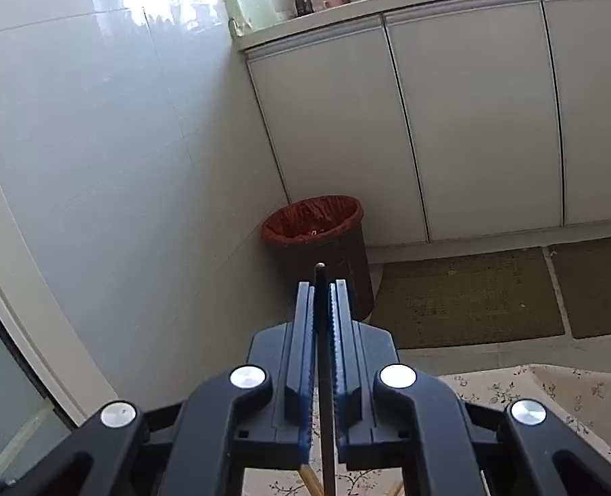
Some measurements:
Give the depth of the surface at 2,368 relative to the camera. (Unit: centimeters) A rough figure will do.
36 cm.
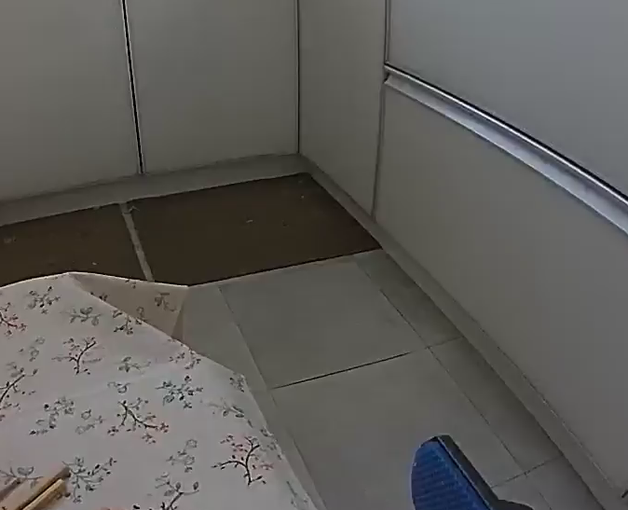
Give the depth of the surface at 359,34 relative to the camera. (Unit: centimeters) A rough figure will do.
105 cm.
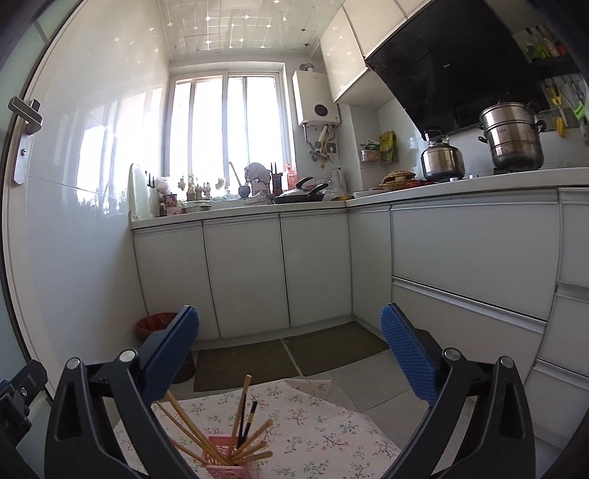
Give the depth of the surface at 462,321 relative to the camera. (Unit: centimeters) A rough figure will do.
56 cm.
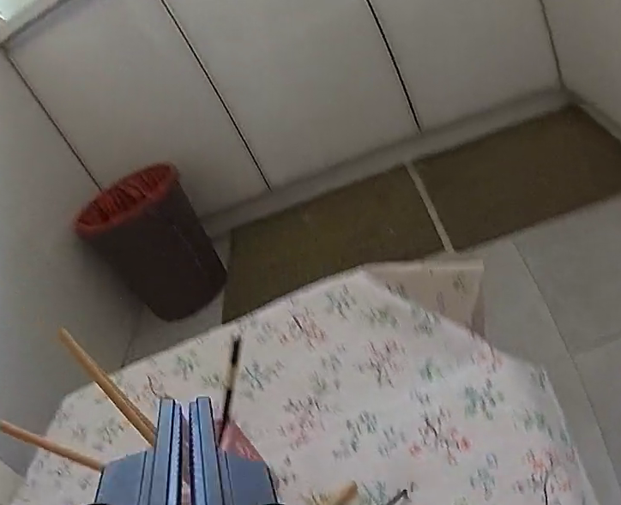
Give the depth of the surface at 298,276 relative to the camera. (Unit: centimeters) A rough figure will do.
114 cm.
